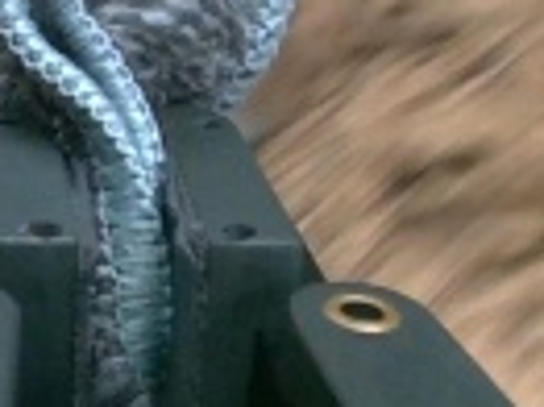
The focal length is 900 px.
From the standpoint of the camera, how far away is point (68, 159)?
0.308 feet

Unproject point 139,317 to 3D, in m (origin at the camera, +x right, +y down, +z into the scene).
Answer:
(-0.014, 0.012, 0.093)

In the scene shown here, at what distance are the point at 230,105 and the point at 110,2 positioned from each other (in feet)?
0.06

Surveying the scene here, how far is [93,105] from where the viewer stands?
0.307 ft

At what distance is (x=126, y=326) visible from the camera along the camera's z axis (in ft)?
0.30

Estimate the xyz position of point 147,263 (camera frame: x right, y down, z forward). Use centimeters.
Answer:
(-1.3, 0.6, 9.3)

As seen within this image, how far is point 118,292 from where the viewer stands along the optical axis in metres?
0.09

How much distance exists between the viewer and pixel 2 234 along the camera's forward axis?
7.7cm

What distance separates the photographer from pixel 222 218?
0.275 ft

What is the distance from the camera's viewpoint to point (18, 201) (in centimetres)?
8.3

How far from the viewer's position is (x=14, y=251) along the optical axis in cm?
7.7

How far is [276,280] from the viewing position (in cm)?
8.3

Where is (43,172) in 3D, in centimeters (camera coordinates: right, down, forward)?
(-2.3, -0.3, 8.9)
